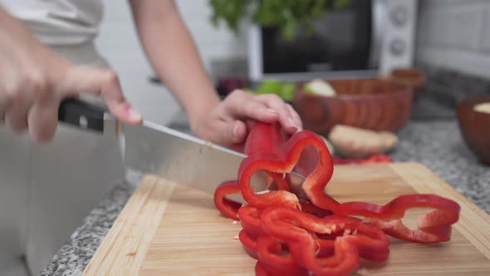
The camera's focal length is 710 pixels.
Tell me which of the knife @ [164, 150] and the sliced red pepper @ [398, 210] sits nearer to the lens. The sliced red pepper.
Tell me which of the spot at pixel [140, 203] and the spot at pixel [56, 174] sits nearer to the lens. The spot at pixel [140, 203].
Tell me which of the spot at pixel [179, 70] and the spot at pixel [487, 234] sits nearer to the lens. The spot at pixel [487, 234].
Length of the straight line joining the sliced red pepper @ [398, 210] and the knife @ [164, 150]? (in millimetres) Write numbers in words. Two hundred fifteen millimetres.
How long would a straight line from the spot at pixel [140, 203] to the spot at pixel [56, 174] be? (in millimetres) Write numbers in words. One hundred forty-eight millimetres.
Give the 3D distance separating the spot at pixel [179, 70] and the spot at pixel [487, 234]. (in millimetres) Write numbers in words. Three hundred forty-six millimetres.
